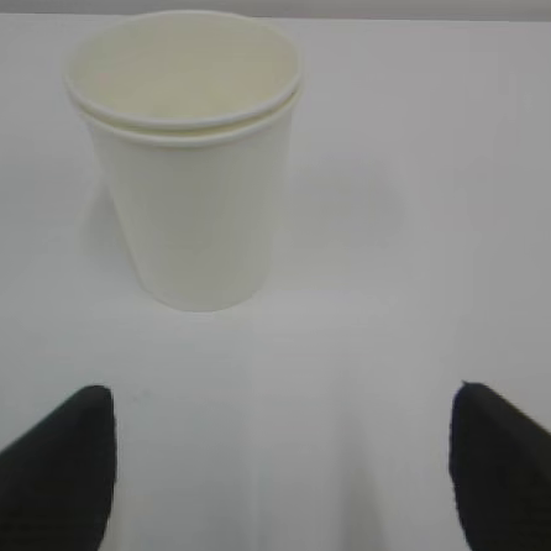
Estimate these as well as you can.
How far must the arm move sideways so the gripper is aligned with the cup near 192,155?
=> left: 25 mm
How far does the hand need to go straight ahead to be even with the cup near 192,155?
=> approx. 69 mm
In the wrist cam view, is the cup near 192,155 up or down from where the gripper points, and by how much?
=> up: 42 mm
